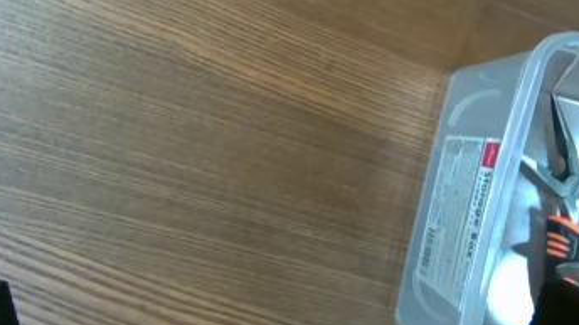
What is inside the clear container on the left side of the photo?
The container is on the right.
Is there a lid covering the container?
No, the container is open and the things inside can be seen.
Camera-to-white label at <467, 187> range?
27.0 cm
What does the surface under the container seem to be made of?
It seems to be made of brown wood, or something with a wood-grain finish.
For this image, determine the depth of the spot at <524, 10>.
33.6 cm
